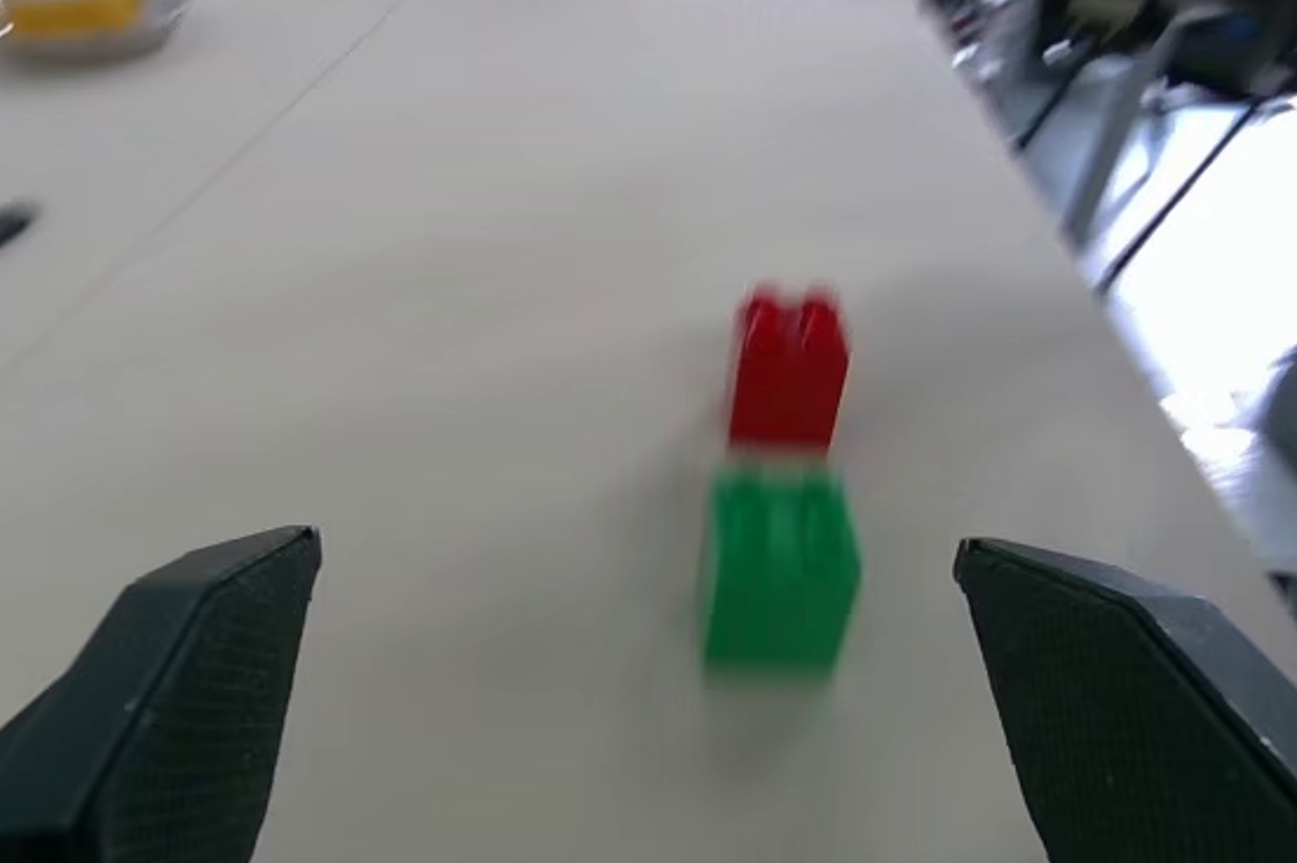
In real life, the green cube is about 0.048 m long.
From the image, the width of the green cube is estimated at 0.033 m.
